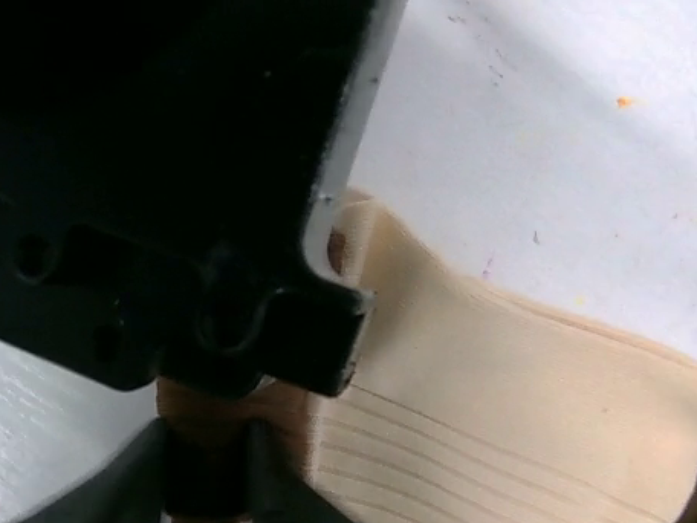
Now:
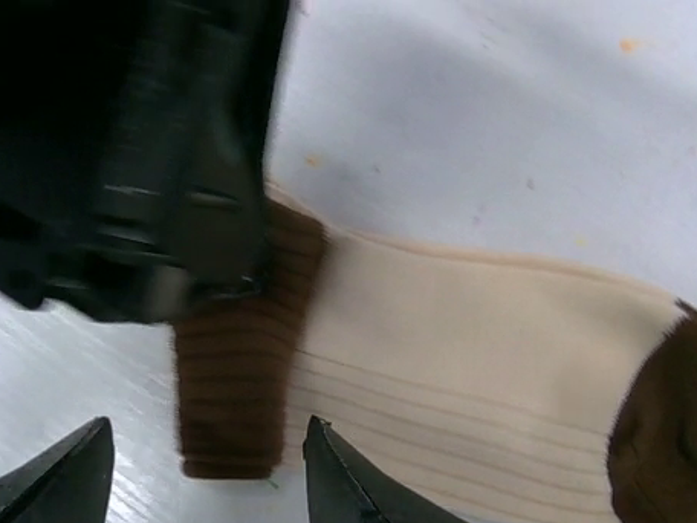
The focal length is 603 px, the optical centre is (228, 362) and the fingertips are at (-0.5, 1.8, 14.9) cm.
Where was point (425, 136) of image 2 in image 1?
[436, 174]
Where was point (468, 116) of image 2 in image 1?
[477, 157]
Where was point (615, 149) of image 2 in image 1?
[610, 208]
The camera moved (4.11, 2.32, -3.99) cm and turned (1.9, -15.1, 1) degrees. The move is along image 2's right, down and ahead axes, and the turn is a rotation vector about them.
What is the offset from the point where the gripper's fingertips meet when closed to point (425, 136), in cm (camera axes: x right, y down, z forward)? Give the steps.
Same point in image 1: (436, 174)
Lens distortion: small
With the camera's turn undone = (436, 174) rotated by (-1.9, 15.1, -1) degrees = (629, 166)
Shift in x = 629 - 425 = 204 px
Pixels from centre = 629 - 228 = 401 px
Depth = (focal length * move right - pixels from centre * move ahead) / shift = (603 * 4.11 - 401 * (-3.99)) / 204 = (2478.33 - (-1599.99)) / 204 = 4078.32 / 204 = 20.0 cm
Right of the camera = (x - centre x) * depth / focal length = (425 - 228) * 20.0 / 603 = 6.5 cm
Down from the camera = (y - centre y) * depth / focal length = (136 - 362) * 20.0 / 603 = -7.5 cm
From the fingertips = (right, down, depth) - fingertips = (6.5, -7.5, 20.0) - (-0.5, 1.8, 14.9) = (7.0, -9.3, 5.1) cm
Between the fingers? no
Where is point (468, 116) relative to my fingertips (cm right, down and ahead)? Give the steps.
Same point in image 1: (477, 157)
Lens distortion: small
With the camera's turn undone = (477, 157) rotated by (-1.9, 15.1, -1) degrees = (682, 141)
Shift in x = 682 - 468 = 214 px
Pixels from centre = 682 - 228 = 454 px
Depth = (focal length * move right - pixels from centre * move ahead) / shift = (603 * 4.11 - 454 * (-3.99)) / 214 = (2478.33 - (-1811.46)) / 214 = 4289.79 / 214 = 20.0 cm
Right of the camera = (x - centre x) * depth / focal length = (468 - 228) * 20.0 / 603 = 8.0 cm
Down from the camera = (y - centre y) * depth / focal length = (116 - 362) * 20.0 / 603 = -8.2 cm
From the fingertips = (right, down, depth) - fingertips = (8.0, -8.2, 20.0) - (-0.5, 1.8, 14.9) = (8.5, -10.0, 5.1) cm
Between the fingers? no
